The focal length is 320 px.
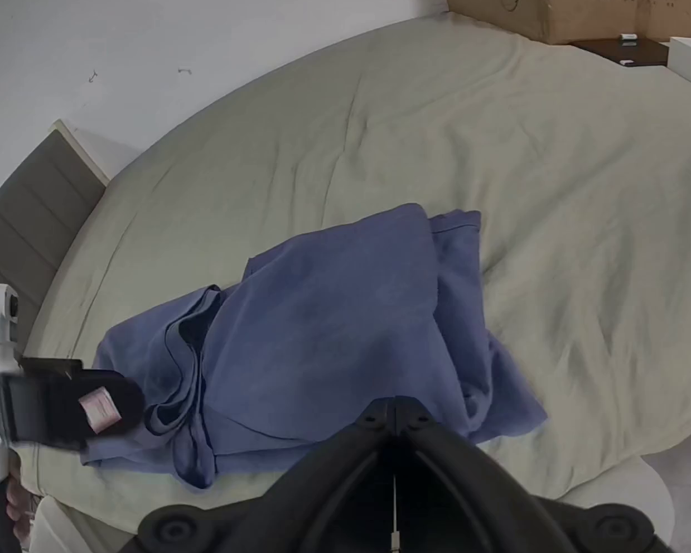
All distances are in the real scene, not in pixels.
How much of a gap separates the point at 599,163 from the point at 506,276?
165mm

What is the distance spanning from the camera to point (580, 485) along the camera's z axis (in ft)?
0.368

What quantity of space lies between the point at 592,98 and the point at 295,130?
1.441ft

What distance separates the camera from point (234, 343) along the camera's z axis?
263mm

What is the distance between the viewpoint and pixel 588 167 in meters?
0.222

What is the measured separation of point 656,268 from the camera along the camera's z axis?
15.0 centimetres

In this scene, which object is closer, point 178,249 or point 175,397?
point 175,397

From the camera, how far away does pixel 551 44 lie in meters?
0.411

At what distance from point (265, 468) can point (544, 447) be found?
17.9cm

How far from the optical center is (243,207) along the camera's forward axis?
38.9cm

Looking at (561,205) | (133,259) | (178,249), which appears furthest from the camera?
(133,259)

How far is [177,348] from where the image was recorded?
290mm

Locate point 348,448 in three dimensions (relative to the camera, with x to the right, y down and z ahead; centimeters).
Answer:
(0.0, 4.5, 7.6)

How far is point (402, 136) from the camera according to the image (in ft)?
1.137

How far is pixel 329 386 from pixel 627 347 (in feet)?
0.647

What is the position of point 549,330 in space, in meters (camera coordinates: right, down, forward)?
(0.126, 0.035, 0.167)

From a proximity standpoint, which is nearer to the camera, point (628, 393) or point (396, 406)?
point (396, 406)

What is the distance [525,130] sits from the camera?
10.99 inches

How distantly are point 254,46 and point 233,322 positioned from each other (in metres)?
1.013

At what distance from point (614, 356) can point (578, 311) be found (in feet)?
0.128

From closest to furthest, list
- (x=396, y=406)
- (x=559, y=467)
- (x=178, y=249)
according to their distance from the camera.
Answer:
(x=396, y=406), (x=559, y=467), (x=178, y=249)

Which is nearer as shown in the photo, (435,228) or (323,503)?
(323,503)

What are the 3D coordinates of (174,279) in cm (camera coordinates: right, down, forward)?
(-21.6, 0.5, 36.6)
